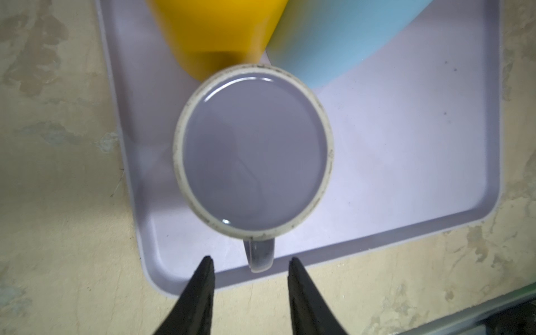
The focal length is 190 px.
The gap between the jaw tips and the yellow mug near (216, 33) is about 11 cm.
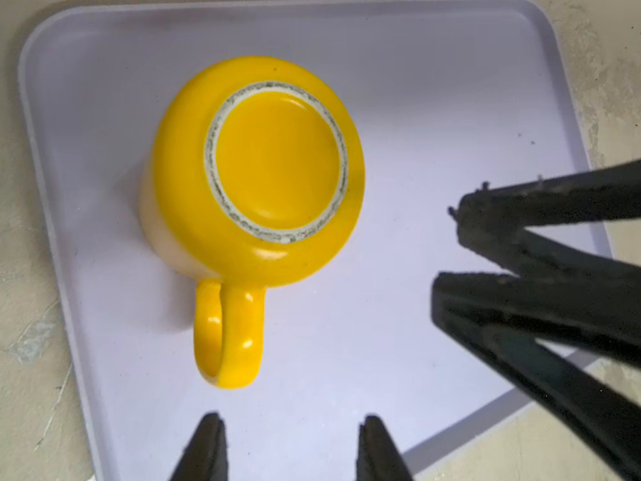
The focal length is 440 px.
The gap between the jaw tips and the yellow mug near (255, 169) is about 8 cm.
